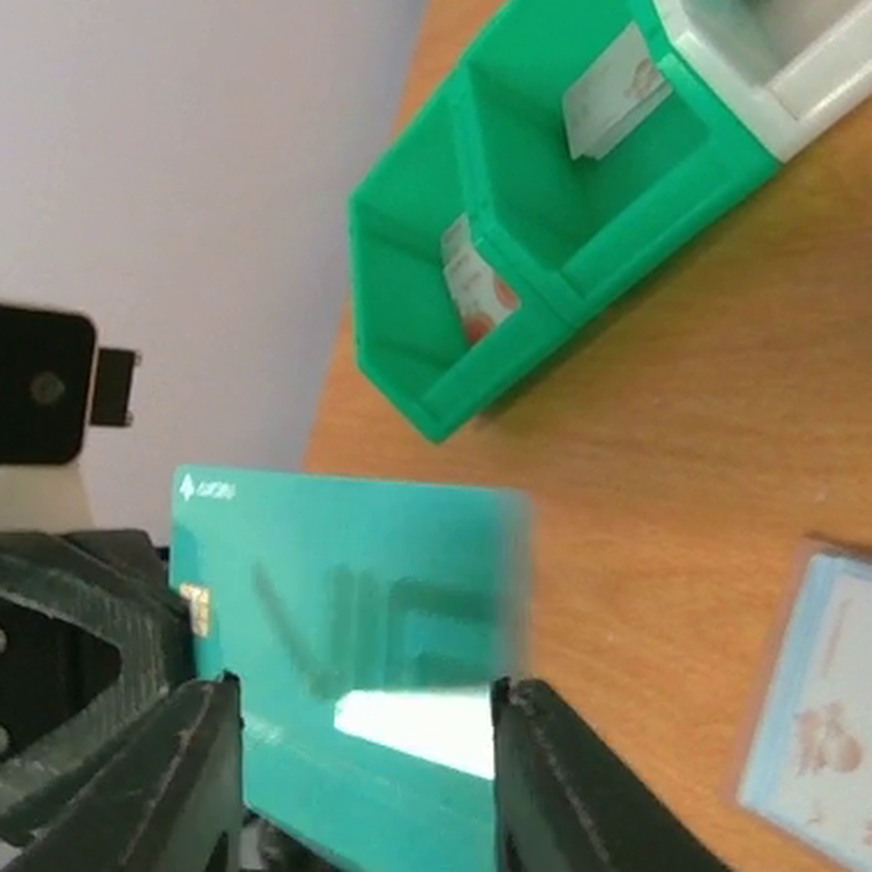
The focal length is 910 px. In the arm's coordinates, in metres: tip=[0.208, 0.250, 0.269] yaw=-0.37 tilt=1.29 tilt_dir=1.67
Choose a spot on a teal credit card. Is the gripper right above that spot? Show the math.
Teal credit card: pixel (358, 603)
Going straight down, the gripper lands at: (488, 747)
Offset right in the picture ≈ -0.017 m
Offset up in the picture ≈ 0.021 m
Picture right, in the arm's axes = (cos(yaw), sin(yaw)) = (cos(-0.37), sin(-0.37)) = (0.932, -0.362)
Picture up, in the arm's axes = (-sin(yaw), cos(yaw)) = (0.362, 0.932)
Move = offset right * picture right + offset up * picture up = -0.017 * (0.932, -0.362) + 0.021 * (0.362, 0.932) = (-0.008, 0.026) m
Goal = tip + move = (0.208, 0.250) + (-0.008, 0.026) = (0.200, 0.276) m
Distance to move = sqrt((-0.008)^2 + 0.026^2) = 0.027 m
Lined up (within 0.02 m)? 0.027 >= 0.02, so no
